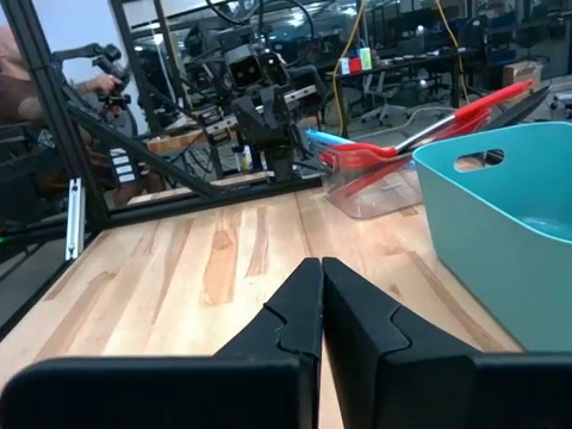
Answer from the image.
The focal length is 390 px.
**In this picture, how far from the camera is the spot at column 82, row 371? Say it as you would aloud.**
three centimetres

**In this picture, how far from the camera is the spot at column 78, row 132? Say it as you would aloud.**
sixty-nine centimetres

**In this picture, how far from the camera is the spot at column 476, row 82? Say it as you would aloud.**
three hundred ninety-four centimetres

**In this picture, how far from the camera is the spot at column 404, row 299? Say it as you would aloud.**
thirty-eight centimetres

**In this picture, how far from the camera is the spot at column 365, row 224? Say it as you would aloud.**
fifty-five centimetres

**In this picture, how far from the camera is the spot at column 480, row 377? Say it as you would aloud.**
four centimetres

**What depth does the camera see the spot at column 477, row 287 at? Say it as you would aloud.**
thirty-five centimetres

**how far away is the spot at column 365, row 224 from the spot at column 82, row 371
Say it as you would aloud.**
fifty-three centimetres

